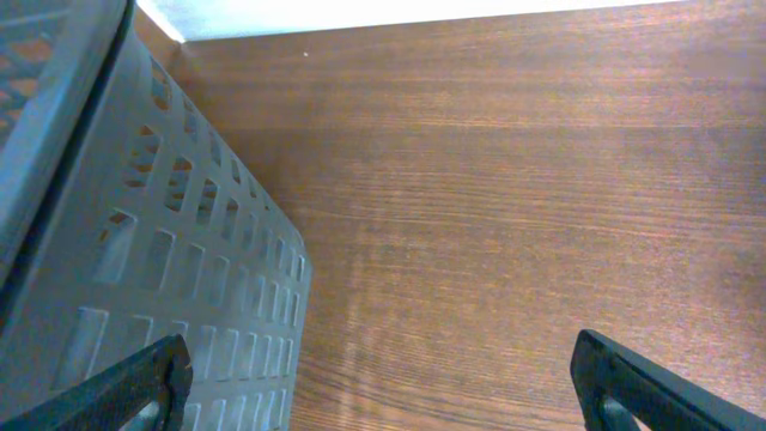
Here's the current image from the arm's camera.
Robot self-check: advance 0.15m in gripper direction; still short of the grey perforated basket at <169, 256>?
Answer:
no
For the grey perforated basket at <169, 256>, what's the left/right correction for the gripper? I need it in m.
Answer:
0.092m left
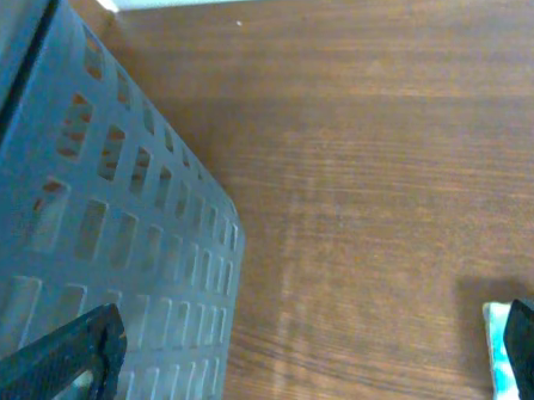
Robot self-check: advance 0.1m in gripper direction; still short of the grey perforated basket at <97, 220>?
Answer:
no
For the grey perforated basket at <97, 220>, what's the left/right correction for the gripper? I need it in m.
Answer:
0.093m left
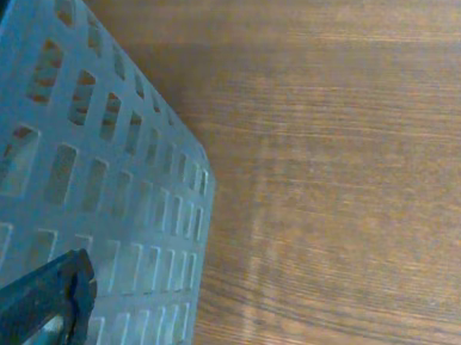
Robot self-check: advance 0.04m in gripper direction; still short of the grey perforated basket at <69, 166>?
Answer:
yes
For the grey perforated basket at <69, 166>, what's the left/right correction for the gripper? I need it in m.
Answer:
0.093m left
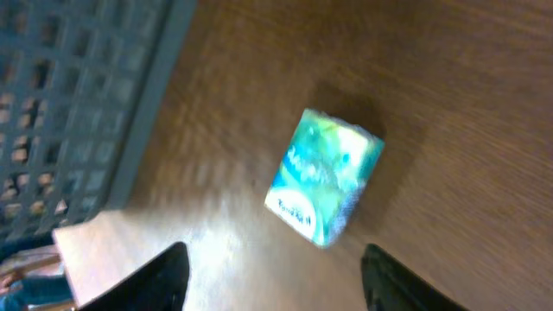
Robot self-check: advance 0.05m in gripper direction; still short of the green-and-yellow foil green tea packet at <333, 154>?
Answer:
yes
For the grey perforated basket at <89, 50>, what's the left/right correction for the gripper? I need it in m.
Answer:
0.173m left
